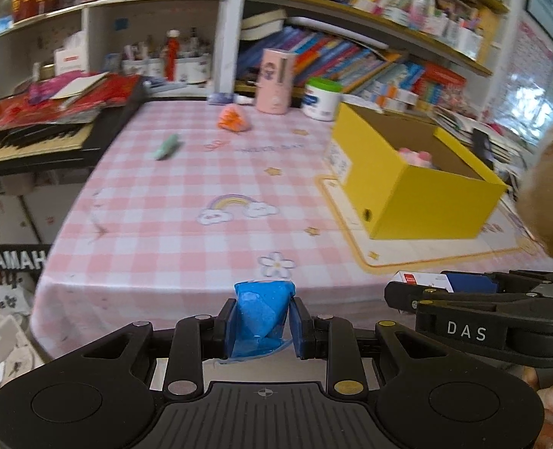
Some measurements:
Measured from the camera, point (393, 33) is 707 millimetres away.
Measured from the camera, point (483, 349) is 84 millimetres away.
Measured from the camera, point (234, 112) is 529 millimetres away.
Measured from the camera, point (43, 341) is 261 millimetres away.
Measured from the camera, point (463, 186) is 327 millimetres away.
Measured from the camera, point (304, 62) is 739 millimetres away.
